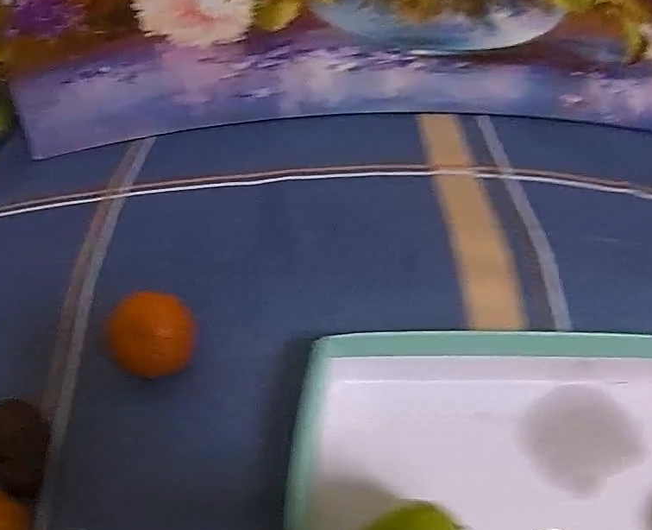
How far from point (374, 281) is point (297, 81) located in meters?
0.17

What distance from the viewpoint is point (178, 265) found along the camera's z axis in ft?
0.89

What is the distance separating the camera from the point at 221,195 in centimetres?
30.6

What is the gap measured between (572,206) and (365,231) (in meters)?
0.12

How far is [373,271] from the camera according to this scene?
10.06 inches

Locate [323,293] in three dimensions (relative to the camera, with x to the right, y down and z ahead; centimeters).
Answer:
(-0.1, 1.4, 24.9)

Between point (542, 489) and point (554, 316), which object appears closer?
point (542, 489)

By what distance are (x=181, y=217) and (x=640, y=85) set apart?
0.34 metres

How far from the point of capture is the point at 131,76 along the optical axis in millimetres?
341

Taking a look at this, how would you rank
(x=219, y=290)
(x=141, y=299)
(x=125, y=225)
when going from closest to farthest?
(x=141, y=299), (x=219, y=290), (x=125, y=225)

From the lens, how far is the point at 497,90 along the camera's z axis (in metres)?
0.35

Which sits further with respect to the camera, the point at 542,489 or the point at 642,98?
the point at 642,98

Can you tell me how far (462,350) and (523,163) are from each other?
0.540 ft

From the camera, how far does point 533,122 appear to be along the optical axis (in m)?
0.35

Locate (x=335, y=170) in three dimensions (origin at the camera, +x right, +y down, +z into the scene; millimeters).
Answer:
(6, -57, 315)

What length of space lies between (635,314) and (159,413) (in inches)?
9.09

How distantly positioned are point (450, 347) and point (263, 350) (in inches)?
3.23

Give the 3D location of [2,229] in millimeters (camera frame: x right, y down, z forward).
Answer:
(-218, -36, 315)

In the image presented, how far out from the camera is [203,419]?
0.692ft

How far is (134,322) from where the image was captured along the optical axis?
0.21 metres

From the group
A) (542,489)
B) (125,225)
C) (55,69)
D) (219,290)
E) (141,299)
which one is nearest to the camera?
(542,489)

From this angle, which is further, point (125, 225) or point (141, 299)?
point (125, 225)

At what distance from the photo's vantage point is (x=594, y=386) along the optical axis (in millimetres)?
209
